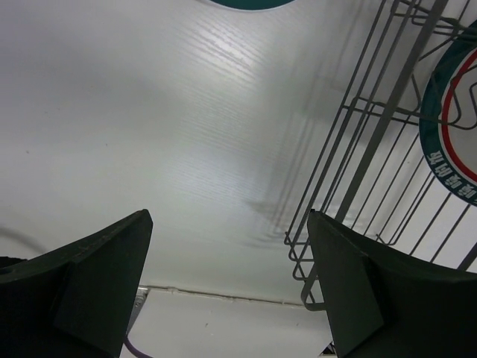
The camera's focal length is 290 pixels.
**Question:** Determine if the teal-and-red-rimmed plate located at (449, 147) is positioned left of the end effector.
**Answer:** No

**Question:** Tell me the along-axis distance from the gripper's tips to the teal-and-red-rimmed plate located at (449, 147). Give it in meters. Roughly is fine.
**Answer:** 0.15 m

